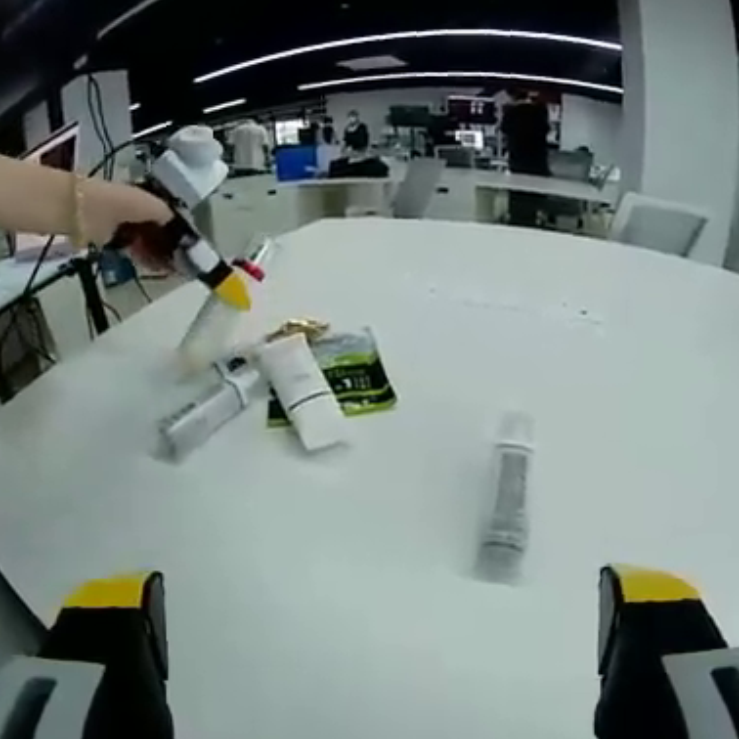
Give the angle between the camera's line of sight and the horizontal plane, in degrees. 31
